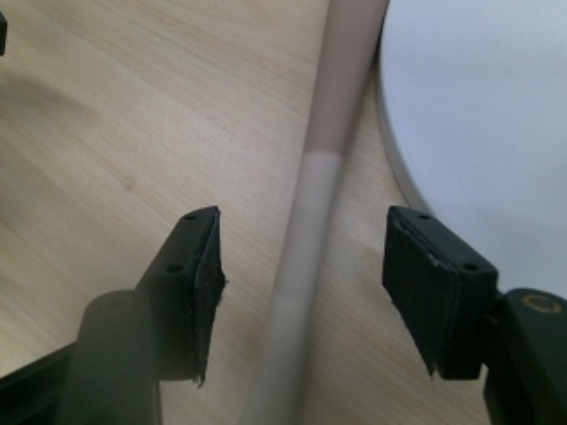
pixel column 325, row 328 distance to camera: 0.130 m.
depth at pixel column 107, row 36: 0.169 m.
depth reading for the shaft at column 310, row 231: 0.131 m.
